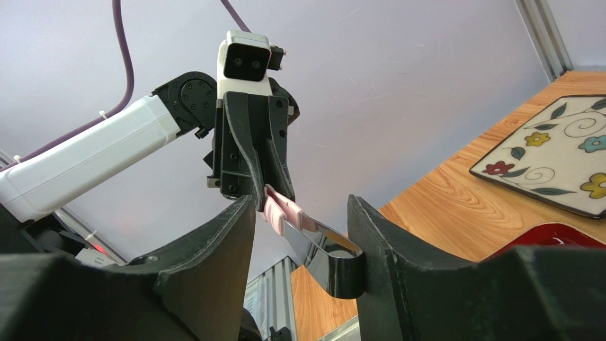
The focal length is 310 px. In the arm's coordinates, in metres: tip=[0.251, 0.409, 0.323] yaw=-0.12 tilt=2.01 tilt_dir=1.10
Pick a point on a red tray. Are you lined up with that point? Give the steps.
Red tray: at (556, 235)
Where the gripper would land if lowered vertically: below the image
Offset right in the image ≈ 0.171 m
Offset up in the image ≈ 0.185 m
Image right, in the arm's axes = (cos(yaw), sin(yaw)) = (cos(-0.12), sin(-0.12)) = (0.993, -0.120)
Image up, in the arm's axes = (-sin(yaw), cos(yaw)) = (0.120, 0.993)
Move = offset right · image right + offset up · image up = 0.171 · (0.993, -0.120) + 0.185 · (0.120, 0.993) = (0.192, 0.163) m
New position = tip + move = (0.251, 0.409) + (0.192, 0.163) = (0.443, 0.572) m
Distance to move = √(0.192² + 0.163²) = 0.252 m
Lined up (within 0.02 m)? 0.252 ≥ 0.02, so no
